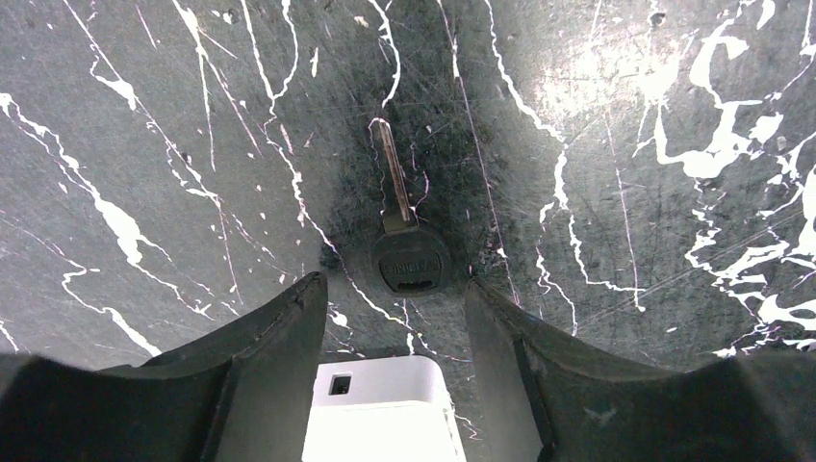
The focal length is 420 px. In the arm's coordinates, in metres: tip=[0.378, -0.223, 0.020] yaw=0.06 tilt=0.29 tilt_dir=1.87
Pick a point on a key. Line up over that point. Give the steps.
Key: at (409, 252)
Where the gripper would land: (393, 284)
Error right in the picture ≈ 0.005 m
Error up in the picture ≈ 0.017 m
Picture right, in the arm's axes = (cos(yaw), sin(yaw)) = (cos(0.06), sin(0.06)) = (0.998, 0.060)
Picture up, in the arm's axes = (-sin(yaw), cos(yaw)) = (-0.060, 0.998)
Move = error right × picture right + error up × picture up = 0.005 × (0.998, 0.060) + 0.017 × (-0.060, 0.998) = (0.004, 0.017) m
New position = tip + move = (0.378, -0.223) + (0.004, 0.017) = (0.382, -0.206) m
Length of the move = √(0.004² + 0.017²) = 0.017 m
Lined up before the move (within 0.02 m)? 0.017 < 0.02, so yes
